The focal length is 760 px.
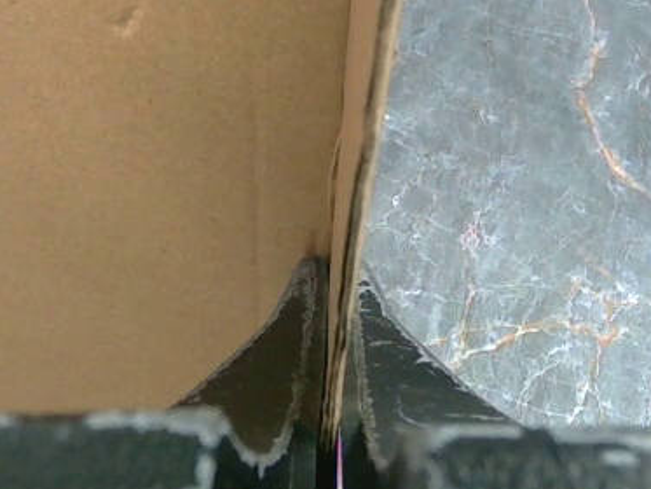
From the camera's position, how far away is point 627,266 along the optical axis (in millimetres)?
382

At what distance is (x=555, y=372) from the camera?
13.53 inches

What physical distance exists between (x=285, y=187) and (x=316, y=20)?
3.3 cm

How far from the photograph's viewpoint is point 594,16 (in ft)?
1.600

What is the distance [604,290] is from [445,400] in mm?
315

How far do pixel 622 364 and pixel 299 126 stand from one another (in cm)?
28.1

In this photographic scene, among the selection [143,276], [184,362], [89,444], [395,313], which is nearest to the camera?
[89,444]

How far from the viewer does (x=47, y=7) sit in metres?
0.114

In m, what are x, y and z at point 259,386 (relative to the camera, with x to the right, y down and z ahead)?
(-0.007, 0.016, 0.088)

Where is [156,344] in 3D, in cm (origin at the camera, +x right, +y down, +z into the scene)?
(-3.9, 2.3, 17.7)

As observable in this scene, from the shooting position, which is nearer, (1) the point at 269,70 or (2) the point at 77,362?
(1) the point at 269,70

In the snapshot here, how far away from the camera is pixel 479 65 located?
441 millimetres

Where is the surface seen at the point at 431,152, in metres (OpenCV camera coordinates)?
(0.057, -0.049, 0.399)

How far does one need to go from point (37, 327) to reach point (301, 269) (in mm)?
78

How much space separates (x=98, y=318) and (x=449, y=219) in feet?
0.776

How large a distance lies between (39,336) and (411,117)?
268mm

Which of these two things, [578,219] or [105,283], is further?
[578,219]

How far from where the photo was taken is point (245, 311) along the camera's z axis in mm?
159

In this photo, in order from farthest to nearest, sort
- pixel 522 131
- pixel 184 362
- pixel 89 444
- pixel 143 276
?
1. pixel 522 131
2. pixel 184 362
3. pixel 143 276
4. pixel 89 444

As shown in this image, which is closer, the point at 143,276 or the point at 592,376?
the point at 143,276

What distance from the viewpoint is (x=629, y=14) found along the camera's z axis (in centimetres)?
49.5

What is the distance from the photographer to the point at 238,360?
0.319 feet

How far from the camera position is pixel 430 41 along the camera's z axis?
44.4cm
